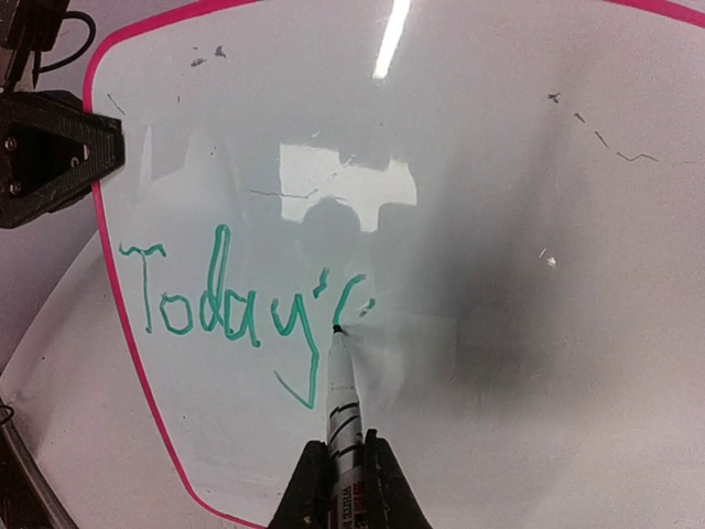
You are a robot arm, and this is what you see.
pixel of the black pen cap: no black pen cap in view
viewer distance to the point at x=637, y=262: 11.1 cm
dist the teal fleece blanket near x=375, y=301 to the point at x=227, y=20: can't see any teal fleece blanket
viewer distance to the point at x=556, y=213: 11.2 cm
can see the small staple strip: false
